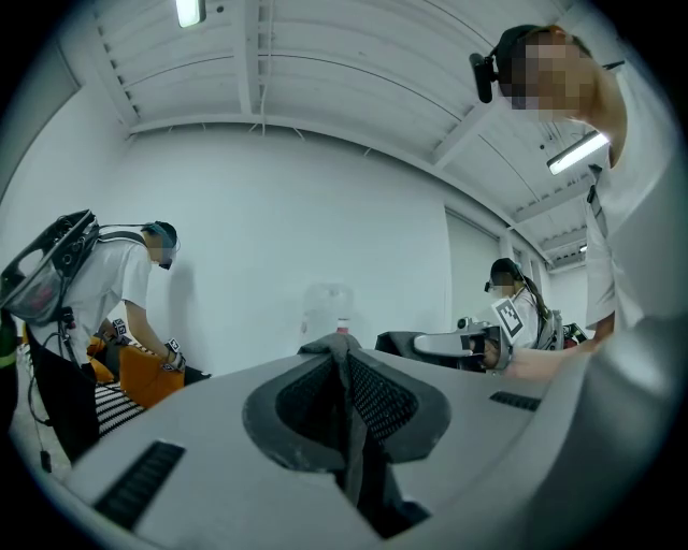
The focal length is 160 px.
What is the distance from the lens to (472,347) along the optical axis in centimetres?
17.0

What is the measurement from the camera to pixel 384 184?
4.617 ft

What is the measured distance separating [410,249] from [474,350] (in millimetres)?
1236

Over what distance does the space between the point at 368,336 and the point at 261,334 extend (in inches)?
27.47

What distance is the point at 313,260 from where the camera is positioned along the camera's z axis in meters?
1.091

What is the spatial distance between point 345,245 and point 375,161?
1.033 meters

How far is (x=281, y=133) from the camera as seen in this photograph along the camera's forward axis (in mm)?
1289

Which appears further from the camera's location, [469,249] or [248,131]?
[469,249]

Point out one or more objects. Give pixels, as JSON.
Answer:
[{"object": "strip light", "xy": [576, 152]}]

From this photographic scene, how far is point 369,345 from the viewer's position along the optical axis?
1.045m

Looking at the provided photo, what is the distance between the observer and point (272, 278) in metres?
1.001

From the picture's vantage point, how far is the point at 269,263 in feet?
3.334

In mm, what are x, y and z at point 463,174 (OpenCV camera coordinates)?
(1506, -1183, 1542)

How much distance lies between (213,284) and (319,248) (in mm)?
762

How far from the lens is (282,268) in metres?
1.031

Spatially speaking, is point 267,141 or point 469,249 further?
point 469,249

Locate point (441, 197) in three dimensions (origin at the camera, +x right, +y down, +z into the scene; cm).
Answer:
(114.4, -84.3, 159.8)

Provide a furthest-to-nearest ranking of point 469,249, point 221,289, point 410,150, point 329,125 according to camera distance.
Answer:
point 469,249 → point 410,150 → point 329,125 → point 221,289
